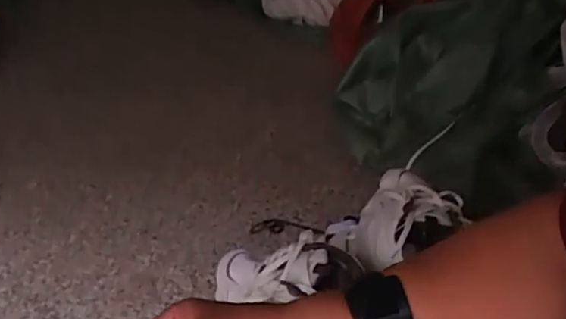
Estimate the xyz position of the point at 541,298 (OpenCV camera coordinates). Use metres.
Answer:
(0.157, 0.084, 0.331)

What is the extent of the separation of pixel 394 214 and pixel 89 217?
697mm

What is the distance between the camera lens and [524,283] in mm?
336

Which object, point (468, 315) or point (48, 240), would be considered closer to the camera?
point (468, 315)

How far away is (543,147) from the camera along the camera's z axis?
104.0 cm

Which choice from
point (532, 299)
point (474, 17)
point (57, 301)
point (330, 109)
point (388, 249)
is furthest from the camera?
point (330, 109)

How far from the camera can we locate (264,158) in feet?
4.257

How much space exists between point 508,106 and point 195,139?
2.220ft

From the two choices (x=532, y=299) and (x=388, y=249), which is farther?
(x=388, y=249)

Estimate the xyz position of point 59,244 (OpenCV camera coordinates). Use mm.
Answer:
(-440, 169, 1125)

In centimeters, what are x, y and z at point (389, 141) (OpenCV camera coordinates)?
(21.1, -3.5, 109.7)

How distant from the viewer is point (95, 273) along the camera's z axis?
105.9cm

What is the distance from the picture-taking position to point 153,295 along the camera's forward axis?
1008 millimetres

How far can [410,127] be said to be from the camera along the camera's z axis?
43.22 inches

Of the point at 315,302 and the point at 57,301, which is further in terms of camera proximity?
the point at 57,301

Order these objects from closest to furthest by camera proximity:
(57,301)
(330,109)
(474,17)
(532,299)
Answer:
(532,299)
(57,301)
(474,17)
(330,109)

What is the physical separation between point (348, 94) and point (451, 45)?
9.54 inches

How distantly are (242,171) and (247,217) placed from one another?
0.667 feet

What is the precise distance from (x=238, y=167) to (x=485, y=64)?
0.590 m

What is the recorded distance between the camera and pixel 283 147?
1.277 meters

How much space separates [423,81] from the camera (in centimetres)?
108.7

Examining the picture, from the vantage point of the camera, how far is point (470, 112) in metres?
1.089

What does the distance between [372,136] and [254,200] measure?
0.933 feet
